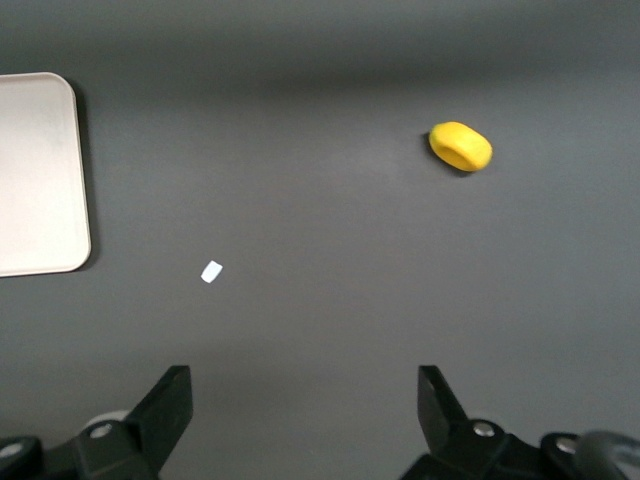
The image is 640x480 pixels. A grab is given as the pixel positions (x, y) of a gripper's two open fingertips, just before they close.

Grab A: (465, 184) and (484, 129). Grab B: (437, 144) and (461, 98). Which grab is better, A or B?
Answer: A

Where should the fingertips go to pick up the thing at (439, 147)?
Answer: [[443, 170], [471, 125]]

